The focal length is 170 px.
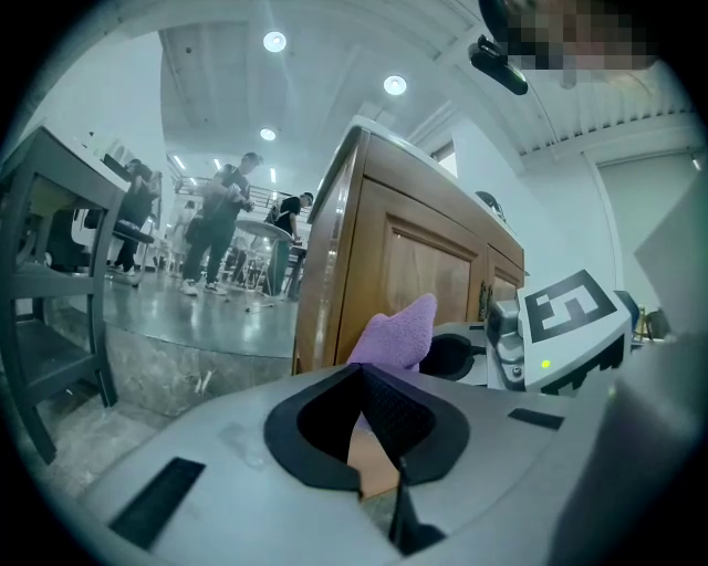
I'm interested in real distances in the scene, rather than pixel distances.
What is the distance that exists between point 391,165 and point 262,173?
22.688ft

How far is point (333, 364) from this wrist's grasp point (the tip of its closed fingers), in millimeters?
58

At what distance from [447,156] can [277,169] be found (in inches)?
219.94

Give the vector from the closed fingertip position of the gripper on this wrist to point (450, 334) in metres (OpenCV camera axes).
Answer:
(0.084, -0.002, 0.036)

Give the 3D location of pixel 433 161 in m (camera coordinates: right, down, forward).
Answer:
(0.119, -0.187, 0.213)

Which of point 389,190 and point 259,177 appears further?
point 259,177

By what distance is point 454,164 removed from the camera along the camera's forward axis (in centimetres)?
319.6

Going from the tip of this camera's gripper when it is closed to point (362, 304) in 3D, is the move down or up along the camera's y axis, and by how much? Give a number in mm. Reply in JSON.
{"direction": "up", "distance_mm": 30}

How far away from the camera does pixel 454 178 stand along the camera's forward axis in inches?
9.24

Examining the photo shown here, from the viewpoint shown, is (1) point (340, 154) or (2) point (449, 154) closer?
(1) point (340, 154)

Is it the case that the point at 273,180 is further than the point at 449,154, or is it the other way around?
the point at 273,180

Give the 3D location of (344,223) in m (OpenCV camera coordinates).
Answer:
(-0.012, -0.057, 0.158)

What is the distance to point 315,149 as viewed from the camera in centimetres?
468.8

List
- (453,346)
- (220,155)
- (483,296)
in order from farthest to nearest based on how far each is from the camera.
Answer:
(220,155) → (483,296) → (453,346)

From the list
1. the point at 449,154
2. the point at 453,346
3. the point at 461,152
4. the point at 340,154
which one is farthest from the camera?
the point at 449,154

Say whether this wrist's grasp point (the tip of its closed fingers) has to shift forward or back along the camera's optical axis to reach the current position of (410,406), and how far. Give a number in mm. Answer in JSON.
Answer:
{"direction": "back", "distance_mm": 51}

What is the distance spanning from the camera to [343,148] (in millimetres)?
199

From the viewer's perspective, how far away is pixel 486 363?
0.101 meters

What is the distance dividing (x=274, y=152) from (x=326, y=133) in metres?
2.020

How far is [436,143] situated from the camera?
11.434 feet

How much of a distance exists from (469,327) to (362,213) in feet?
0.522

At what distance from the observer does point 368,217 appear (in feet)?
0.561

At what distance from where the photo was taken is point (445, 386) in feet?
0.215

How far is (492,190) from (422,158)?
10.265ft

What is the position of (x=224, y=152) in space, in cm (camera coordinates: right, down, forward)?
(-440.4, -432.1, 380.7)

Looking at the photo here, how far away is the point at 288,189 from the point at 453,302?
6.842 metres

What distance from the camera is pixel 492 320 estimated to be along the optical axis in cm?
11.0
